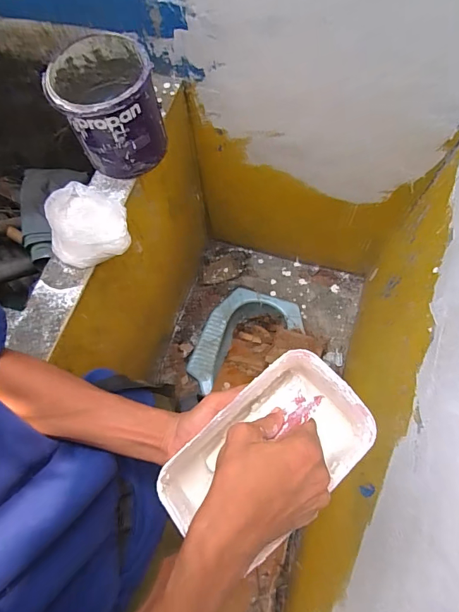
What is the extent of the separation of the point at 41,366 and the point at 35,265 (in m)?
0.72

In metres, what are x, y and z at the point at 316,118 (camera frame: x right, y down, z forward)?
(0.191, -0.414, 0.871)

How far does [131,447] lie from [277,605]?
3.548ft

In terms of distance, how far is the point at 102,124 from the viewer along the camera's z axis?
0.68m

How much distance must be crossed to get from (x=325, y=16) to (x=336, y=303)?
0.91 m

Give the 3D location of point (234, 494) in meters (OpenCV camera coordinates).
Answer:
(0.003, 0.131, 0.272)

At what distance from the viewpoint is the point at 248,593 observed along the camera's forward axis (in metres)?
1.16

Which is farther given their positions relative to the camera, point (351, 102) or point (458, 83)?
point (351, 102)

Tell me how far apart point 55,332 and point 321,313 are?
0.96 meters

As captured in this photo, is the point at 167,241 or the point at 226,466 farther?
the point at 167,241

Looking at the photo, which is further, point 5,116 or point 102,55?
point 5,116

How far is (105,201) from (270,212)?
0.63 metres

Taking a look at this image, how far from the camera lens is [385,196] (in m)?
1.03

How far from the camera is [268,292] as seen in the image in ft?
4.79

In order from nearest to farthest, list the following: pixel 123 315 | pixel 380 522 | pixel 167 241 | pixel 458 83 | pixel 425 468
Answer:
pixel 425 468
pixel 380 522
pixel 458 83
pixel 123 315
pixel 167 241

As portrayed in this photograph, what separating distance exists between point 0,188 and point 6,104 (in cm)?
35.0

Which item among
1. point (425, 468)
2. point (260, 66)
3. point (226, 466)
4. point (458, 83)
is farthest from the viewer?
point (260, 66)

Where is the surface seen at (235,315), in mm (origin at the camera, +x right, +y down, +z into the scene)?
(21, 35, 1415)

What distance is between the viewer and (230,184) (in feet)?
3.86

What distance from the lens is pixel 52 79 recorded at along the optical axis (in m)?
0.70

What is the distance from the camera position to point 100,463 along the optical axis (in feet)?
1.33

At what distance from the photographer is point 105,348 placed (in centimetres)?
87.2

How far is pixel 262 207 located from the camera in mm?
1240
